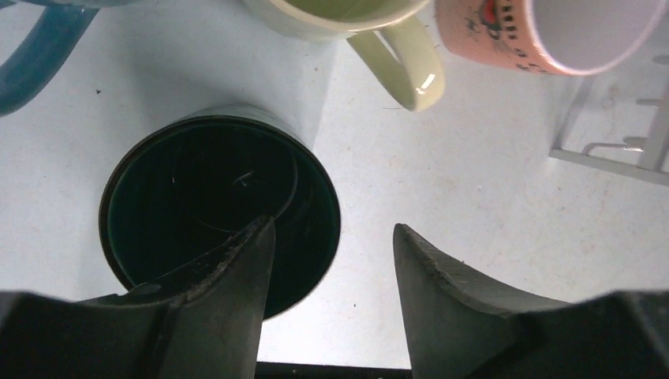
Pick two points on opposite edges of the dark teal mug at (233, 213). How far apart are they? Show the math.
True size ≈ 8.5 cm
Edges: (106, 186), (339, 236)
Size in pixels = √((339 − 106)² + (236 − 186)²) = 238 px
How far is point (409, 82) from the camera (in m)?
0.136
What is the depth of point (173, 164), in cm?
19.2
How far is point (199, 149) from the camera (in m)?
0.195
